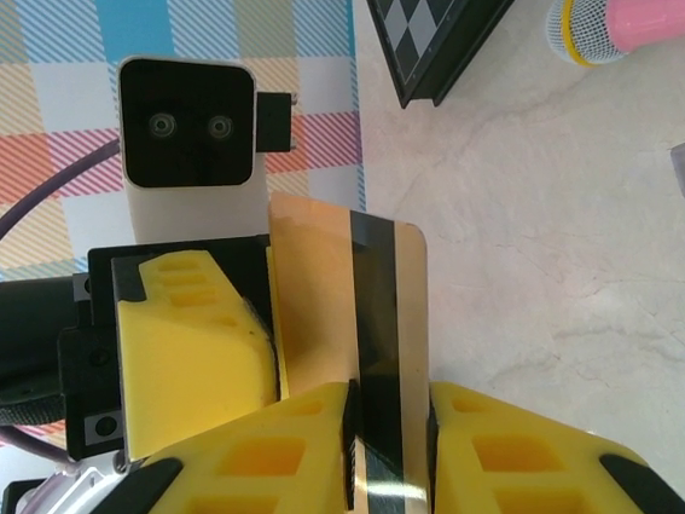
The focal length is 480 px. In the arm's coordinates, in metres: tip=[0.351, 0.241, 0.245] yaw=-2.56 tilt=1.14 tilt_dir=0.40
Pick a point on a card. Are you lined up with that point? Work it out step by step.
Card: at (326, 286)
Spot straight below the gripper: (388, 405)
Offset right in the picture ~ -0.015 m
Offset up in the picture ~ 0.022 m
Picture right, in the arm's axes = (cos(yaw), sin(yaw)) = (cos(-2.56), sin(-2.56)) = (-0.836, -0.549)
Picture up, in the arm's axes = (-sin(yaw), cos(yaw)) = (0.549, -0.836)
Move = offset right * picture right + offset up * picture up = -0.015 * (-0.836, -0.549) + 0.022 * (0.549, -0.836) = (0.025, -0.010) m
New position = tip + move = (0.351, 0.241) + (0.025, -0.010) = (0.376, 0.231) m
Distance to move = sqrt(0.025**2 + (-0.010)**2) = 0.027 m
Lined up (within 0.02 m)? 0.027 >= 0.02, so no
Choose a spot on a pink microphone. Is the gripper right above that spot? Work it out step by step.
Pink microphone: at (677, 13)
Spot straight below the gripper: (388, 405)
Offset right in the picture ~ -0.097 m (measured parallel to the ground, though from here the point appears right of the landing spot)
Offset up in the picture ~ 0.091 m
Picture right, in the arm's axes = (cos(yaw), sin(yaw)) = (cos(-2.56), sin(-2.56)) = (-0.836, -0.549)
Picture up, in the arm's axes = (-sin(yaw), cos(yaw)) = (0.549, -0.836)
Move = offset right * picture right + offset up * picture up = -0.097 * (-0.836, -0.549) + 0.091 * (0.549, -0.836) = (0.131, -0.023) m
New position = tip + move = (0.351, 0.241) + (0.131, -0.023) = (0.482, 0.218) m
Distance to move = sqrt(0.131**2 + (-0.023)**2) = 0.133 m
Lined up (within 0.02 m)? 0.133 >= 0.02, so no
